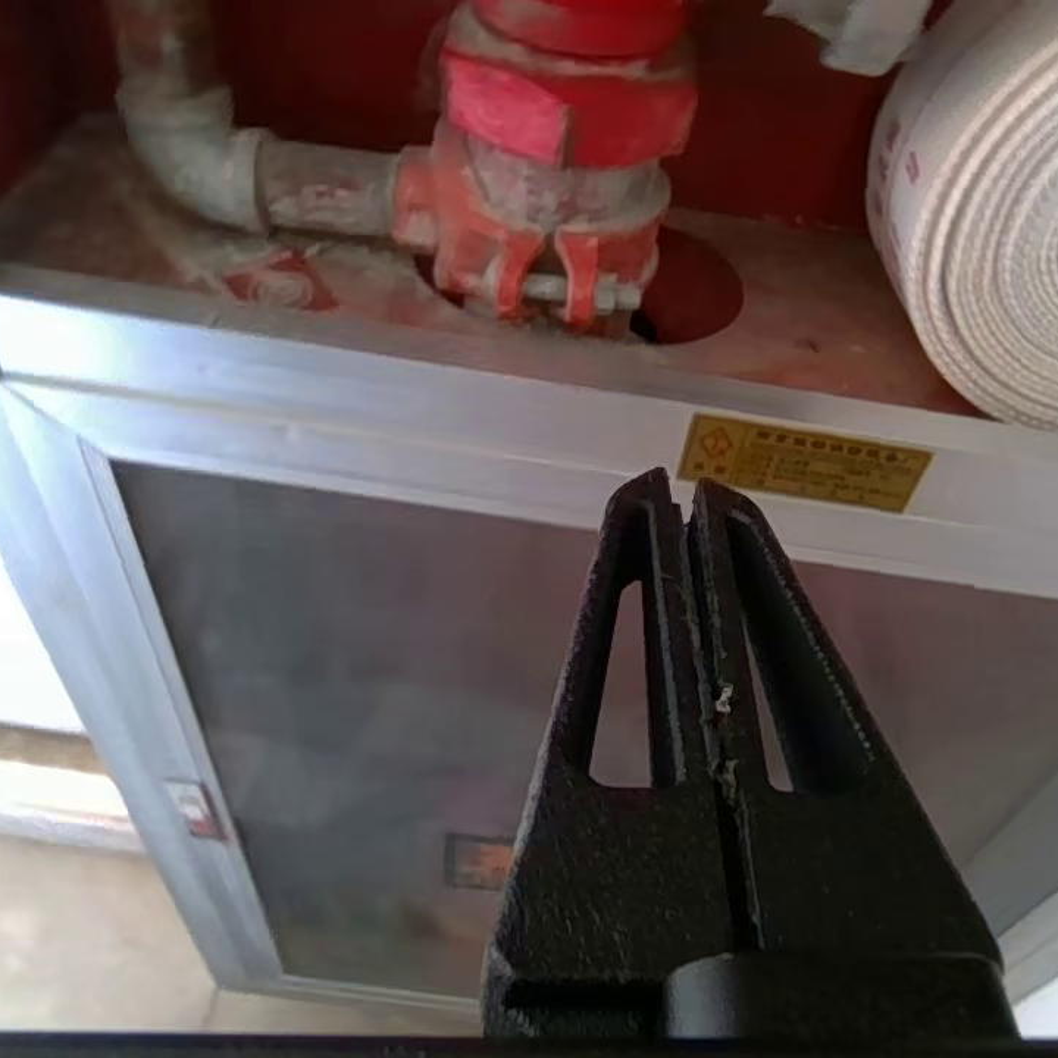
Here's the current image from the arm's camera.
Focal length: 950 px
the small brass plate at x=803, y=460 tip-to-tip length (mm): 96
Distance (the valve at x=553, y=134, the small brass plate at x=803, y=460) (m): 0.152
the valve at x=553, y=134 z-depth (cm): 32.9
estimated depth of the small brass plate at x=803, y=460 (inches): 14.6
